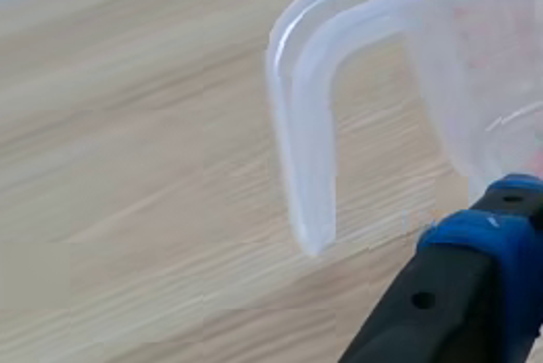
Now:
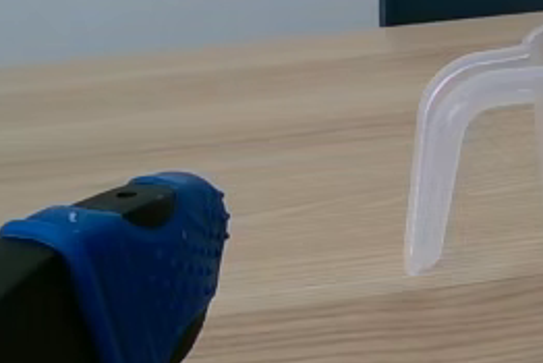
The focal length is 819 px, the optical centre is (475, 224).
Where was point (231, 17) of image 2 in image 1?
out of view
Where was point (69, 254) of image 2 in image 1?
on the gripper
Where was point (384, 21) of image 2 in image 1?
out of view
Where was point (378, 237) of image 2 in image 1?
[256, 213]
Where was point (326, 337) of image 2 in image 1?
[236, 357]
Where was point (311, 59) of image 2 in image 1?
out of view
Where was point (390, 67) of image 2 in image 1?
out of view
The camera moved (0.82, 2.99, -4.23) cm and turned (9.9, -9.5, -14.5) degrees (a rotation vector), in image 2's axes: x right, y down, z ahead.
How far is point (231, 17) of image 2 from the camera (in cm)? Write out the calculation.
Match in image 1: out of view, so can't triangulate
Depth by eye ≈ 102.6 cm
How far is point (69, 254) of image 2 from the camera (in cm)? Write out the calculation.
Match in image 1: it moves with the camera, so can't triangulate
Depth by eye ≈ 8.3 cm
